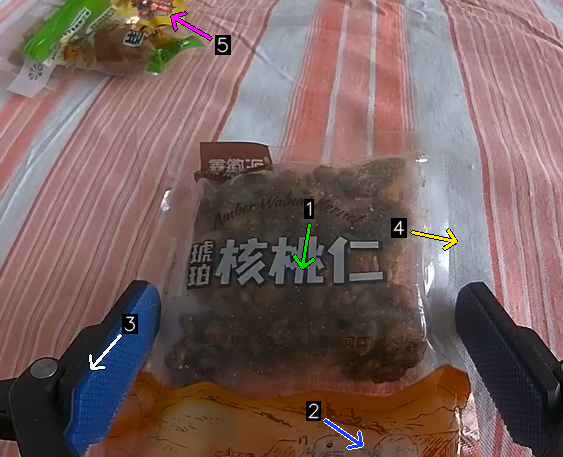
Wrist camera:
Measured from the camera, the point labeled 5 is 0.215 metres away.
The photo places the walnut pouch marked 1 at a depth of 0.112 metres.
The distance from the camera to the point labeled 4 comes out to 0.123 metres.
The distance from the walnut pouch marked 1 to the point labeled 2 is 0.053 metres.
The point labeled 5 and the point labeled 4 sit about 0.210 metres from each other.
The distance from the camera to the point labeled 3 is 0.073 metres.
